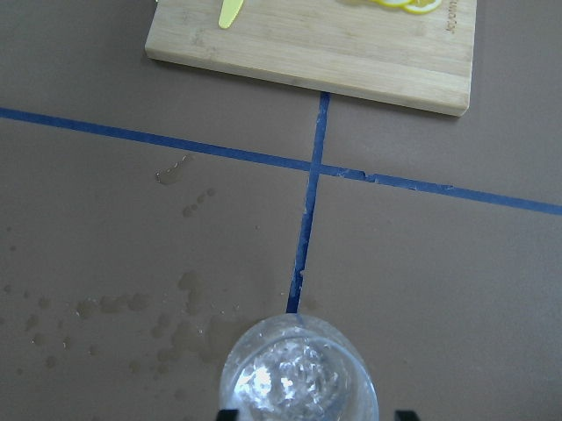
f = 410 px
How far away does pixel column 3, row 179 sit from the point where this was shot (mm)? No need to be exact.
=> 384 mm
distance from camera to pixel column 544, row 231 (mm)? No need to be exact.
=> 395 mm
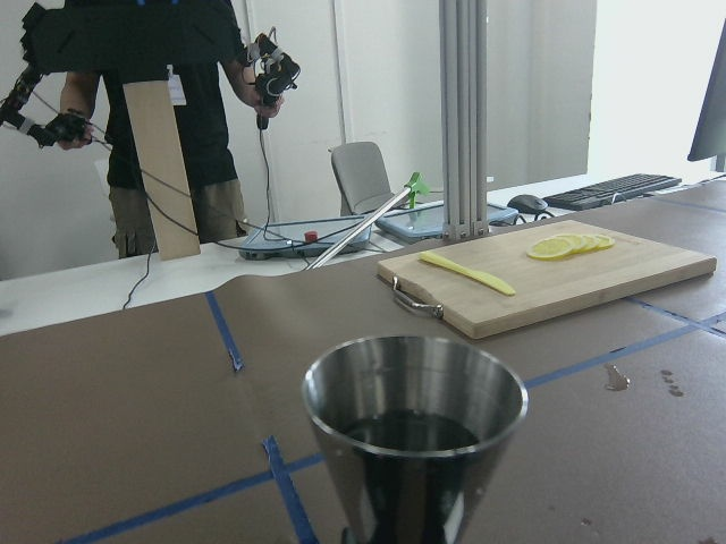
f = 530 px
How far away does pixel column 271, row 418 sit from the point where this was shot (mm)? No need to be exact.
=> 414 mm
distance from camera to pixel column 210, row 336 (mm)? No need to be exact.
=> 574 mm
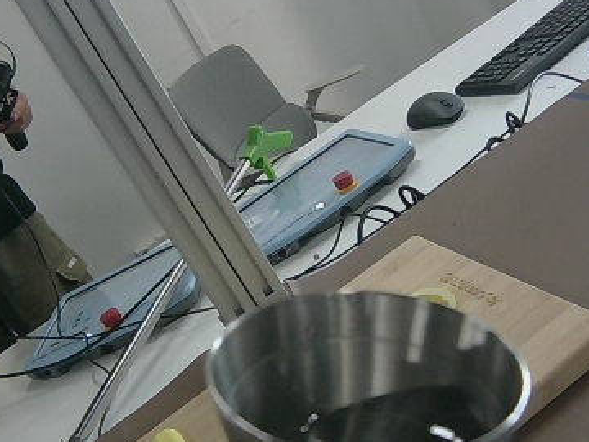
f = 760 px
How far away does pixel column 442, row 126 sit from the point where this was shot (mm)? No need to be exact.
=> 1182 mm
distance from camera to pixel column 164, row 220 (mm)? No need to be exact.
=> 647 mm
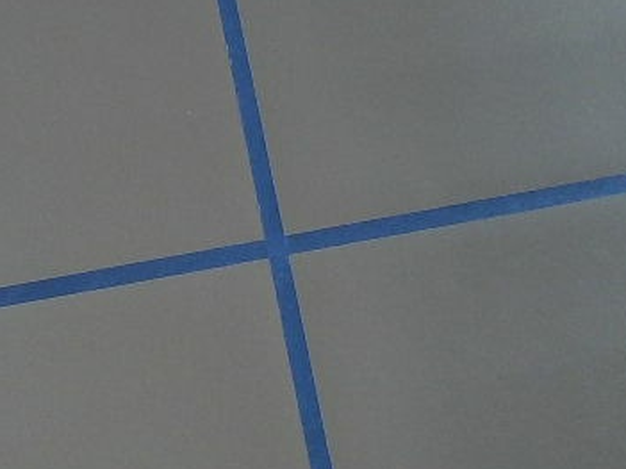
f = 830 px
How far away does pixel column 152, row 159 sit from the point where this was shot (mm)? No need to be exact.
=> 425 mm
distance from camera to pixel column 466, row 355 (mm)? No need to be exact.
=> 409 mm
